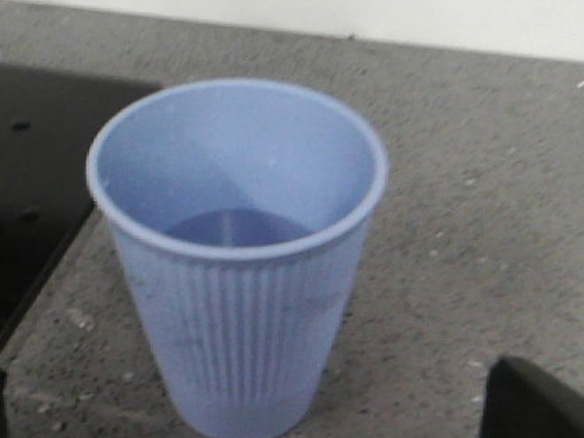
the surface at (411, 288) rearward offset from the surface at (177, 426) - 61 millimeters
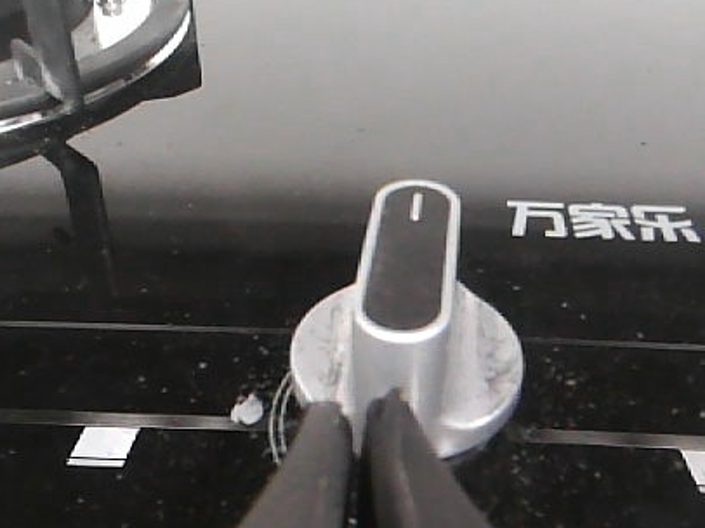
the surface at (25, 525) rearward offset from the silver control knob at (407, 315) - 21 millimeters
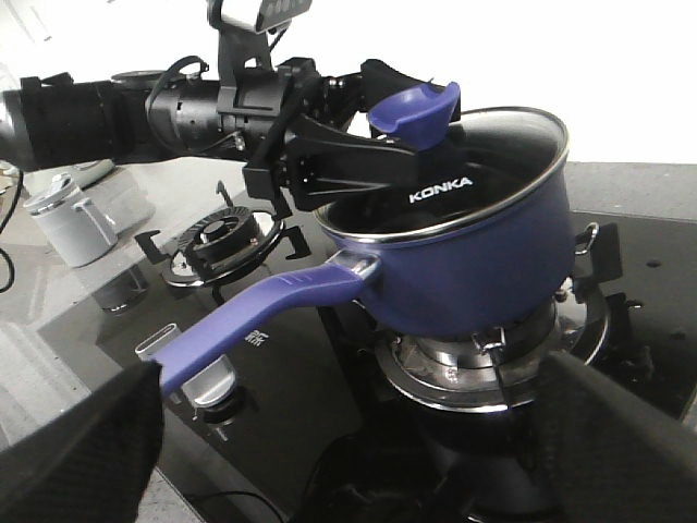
the surface at (36, 378) rearward offset from the surface at (321, 160) - 336 millimeters
